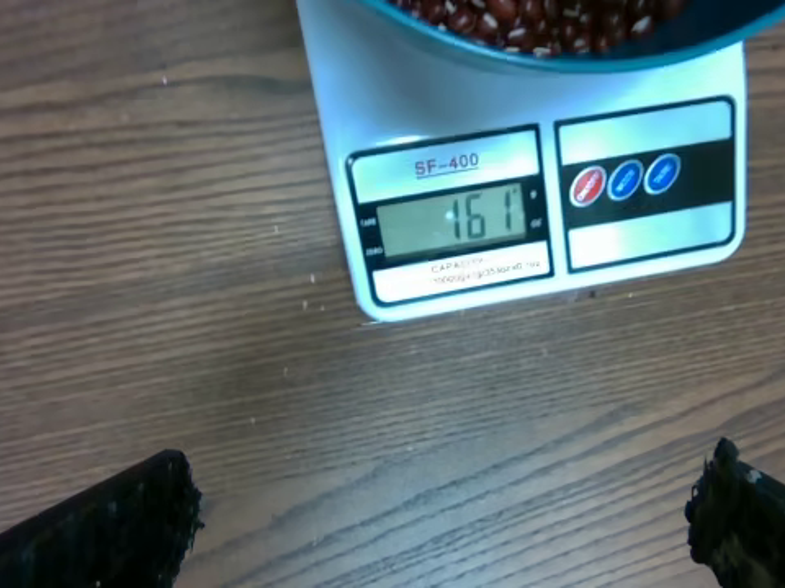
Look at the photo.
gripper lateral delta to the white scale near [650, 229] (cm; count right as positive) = +7.3
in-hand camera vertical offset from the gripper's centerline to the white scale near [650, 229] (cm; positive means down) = -0.6
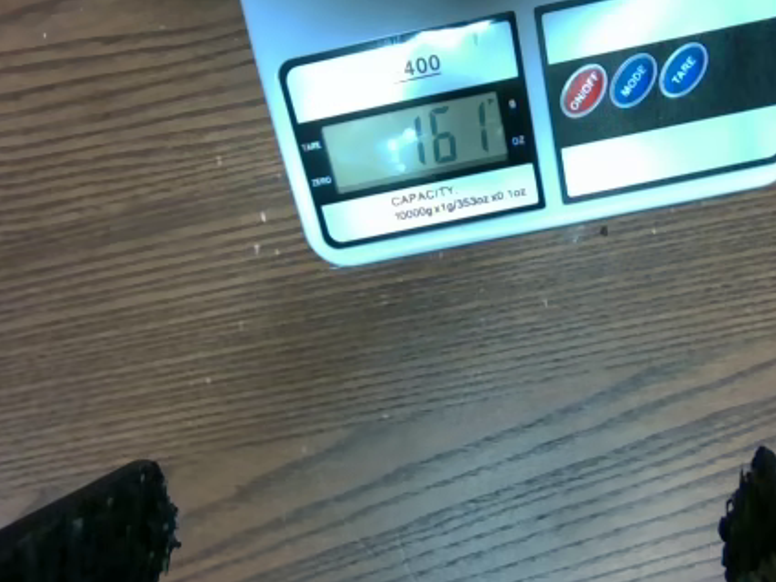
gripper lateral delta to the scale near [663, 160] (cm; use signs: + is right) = +6.0
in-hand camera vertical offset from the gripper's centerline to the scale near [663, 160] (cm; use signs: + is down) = -2.8
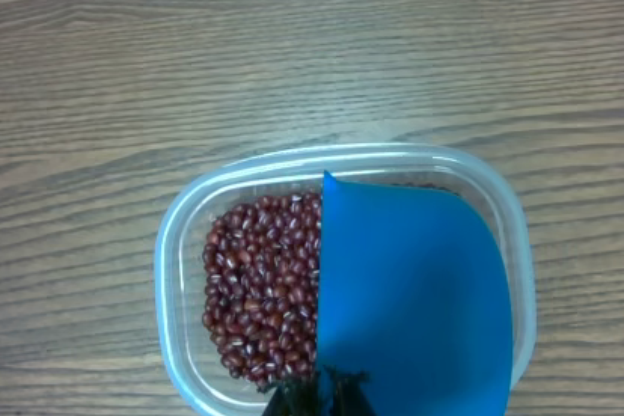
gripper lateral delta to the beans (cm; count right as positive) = -3.3
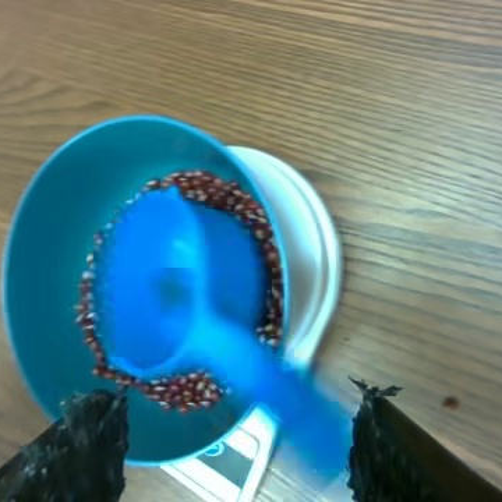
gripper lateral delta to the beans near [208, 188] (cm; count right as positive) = -2.2
